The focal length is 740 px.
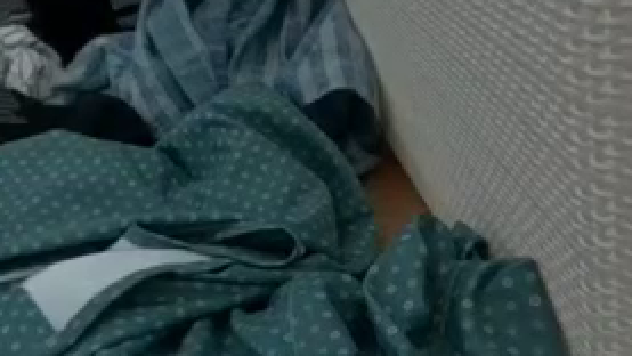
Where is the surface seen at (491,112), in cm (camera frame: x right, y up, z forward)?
(5.5, 2.0, 25.6)

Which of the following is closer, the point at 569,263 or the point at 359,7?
the point at 569,263

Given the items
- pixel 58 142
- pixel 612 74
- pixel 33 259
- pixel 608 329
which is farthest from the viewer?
pixel 58 142

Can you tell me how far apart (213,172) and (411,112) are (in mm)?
102

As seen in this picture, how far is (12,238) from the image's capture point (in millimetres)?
316

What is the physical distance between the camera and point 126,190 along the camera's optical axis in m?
0.36

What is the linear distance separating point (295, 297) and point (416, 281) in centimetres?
4.3

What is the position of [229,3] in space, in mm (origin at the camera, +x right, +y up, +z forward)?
(-61, 117, 517)

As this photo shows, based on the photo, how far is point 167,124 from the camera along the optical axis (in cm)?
47.7

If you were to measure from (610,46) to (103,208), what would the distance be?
0.24m

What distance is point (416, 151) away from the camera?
0.40m

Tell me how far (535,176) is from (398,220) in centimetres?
19.1

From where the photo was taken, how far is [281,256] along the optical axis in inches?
12.44

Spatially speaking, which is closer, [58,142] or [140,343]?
[140,343]

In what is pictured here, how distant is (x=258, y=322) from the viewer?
0.26 metres

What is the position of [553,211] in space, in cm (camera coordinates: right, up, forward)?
(6.6, -1.0, 22.4)

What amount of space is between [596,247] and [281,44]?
0.32 meters

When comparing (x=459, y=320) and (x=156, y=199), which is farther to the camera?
(x=156, y=199)

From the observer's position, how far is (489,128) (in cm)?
26.5

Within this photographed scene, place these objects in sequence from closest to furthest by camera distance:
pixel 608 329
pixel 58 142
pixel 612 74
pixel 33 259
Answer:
pixel 612 74, pixel 608 329, pixel 33 259, pixel 58 142

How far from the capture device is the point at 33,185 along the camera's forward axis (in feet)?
1.16

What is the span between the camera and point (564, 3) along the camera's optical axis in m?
0.18

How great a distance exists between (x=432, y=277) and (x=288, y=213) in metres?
0.09
